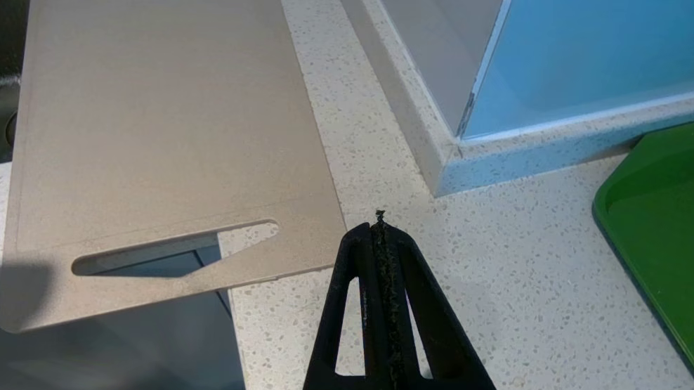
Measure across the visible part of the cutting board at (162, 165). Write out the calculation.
Real size ~ 26.5 cm
Edges: (12, 165), (327, 165)
Size in the image = 327 - 12 = 315 px
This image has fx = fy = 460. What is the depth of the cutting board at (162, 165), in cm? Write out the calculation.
Depth = focal length * real size / size in the image = 460 * 26.5 / 315 = 38.7 cm
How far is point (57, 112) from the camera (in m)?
0.407
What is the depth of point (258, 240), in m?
0.342
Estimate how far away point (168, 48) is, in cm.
44.2
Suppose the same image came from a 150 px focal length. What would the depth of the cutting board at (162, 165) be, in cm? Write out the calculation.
Depth = focal length * real size / size in the image = 150 * 26.5 / 315 = 12.6 cm
